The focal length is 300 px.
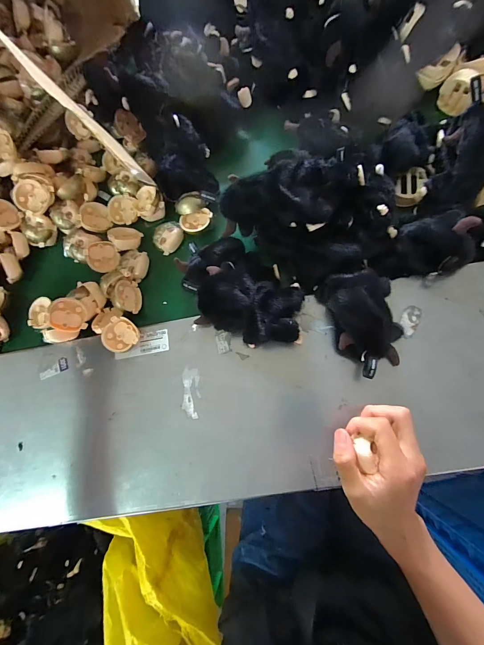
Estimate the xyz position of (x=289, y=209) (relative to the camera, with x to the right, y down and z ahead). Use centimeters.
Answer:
(6.1, -14.5, 39.0)

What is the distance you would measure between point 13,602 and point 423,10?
1304 millimetres

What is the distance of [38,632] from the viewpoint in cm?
57.1

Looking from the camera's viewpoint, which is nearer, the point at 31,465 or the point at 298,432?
the point at 298,432

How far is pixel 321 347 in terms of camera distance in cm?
39.5

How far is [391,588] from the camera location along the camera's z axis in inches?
14.79

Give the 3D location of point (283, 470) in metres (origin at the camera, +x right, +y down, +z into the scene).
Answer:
(0.050, 0.179, 0.364)

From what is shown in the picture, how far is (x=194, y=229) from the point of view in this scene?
474 millimetres

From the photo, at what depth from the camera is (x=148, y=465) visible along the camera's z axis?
391mm

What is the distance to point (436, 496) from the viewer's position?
2.673 feet

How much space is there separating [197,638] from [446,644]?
0.350m

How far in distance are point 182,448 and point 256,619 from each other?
241 millimetres

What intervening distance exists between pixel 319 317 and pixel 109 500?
1.228 ft

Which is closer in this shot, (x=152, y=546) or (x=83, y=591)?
(x=152, y=546)

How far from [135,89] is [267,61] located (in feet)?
0.681

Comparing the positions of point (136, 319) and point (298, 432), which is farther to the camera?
point (136, 319)

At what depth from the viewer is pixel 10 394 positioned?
0.419 metres

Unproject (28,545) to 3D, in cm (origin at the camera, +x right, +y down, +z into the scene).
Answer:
(-47.8, 49.9, 67.4)

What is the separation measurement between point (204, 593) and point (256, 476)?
286 mm

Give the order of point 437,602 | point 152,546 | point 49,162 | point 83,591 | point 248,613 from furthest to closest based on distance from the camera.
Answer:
1. point 83,591
2. point 49,162
3. point 152,546
4. point 248,613
5. point 437,602

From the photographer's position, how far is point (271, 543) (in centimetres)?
41.3

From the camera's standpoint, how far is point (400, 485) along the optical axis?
27.6 cm

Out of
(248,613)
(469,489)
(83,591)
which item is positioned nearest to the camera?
(248,613)
